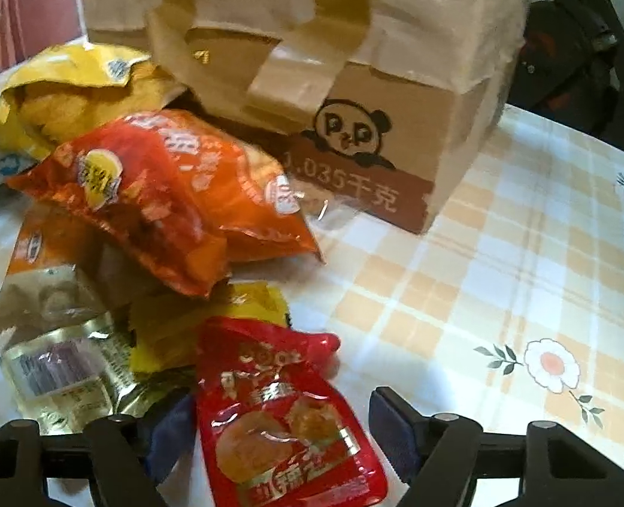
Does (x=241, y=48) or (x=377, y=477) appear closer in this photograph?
(x=377, y=477)

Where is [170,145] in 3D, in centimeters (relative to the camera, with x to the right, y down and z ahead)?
(-5.5, -4.3, 16.5)

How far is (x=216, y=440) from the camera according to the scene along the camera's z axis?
11.6cm

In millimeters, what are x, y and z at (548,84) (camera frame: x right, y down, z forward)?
(708, -512, 1134)

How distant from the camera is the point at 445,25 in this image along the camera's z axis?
0.166 m

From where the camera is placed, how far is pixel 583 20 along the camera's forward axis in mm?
936

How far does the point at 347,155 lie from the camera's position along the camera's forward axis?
235 mm

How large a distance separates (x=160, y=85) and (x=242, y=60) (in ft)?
0.154

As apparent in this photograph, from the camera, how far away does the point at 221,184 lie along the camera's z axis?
175mm

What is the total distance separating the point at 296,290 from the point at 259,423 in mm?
94

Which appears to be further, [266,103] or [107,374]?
[266,103]

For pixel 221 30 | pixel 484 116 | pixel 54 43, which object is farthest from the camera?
pixel 54 43

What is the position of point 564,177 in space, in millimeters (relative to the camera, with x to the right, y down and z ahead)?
(202, -64, 314)

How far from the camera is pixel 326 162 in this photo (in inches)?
9.65

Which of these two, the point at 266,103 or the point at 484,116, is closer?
the point at 266,103

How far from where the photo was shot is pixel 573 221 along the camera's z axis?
26.8 cm

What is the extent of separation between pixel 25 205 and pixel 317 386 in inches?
9.32

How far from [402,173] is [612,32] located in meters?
1.147

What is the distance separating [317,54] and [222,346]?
0.399 feet

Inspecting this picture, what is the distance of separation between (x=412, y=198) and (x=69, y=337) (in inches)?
6.87

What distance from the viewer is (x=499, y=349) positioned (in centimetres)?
18.7

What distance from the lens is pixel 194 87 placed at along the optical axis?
179mm

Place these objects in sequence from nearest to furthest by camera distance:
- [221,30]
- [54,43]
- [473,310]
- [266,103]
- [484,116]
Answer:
1. [266,103]
2. [473,310]
3. [221,30]
4. [484,116]
5. [54,43]
